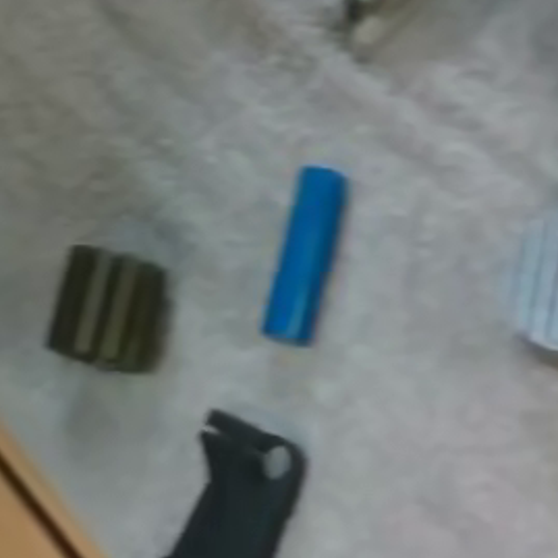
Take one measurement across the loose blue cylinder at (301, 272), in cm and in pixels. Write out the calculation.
Real span ≈ 6.5 cm
Opposite edges: (284, 340), (328, 169)
Span in pixels = √((328 - 284)² + (340 - 169)²) = 177 px
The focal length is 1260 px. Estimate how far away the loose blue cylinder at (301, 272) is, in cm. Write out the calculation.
Depth = focal length · real span / span in pixels = 1260 · 6.5 / 177 = 46.3 cm
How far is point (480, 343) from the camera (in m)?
0.44
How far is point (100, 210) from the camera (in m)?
0.52
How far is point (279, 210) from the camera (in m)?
0.49
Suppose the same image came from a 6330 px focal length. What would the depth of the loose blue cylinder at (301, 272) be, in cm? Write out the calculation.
Depth = focal length · real span / span in pixels = 6330 · 6.5 / 177 = 232.5 cm
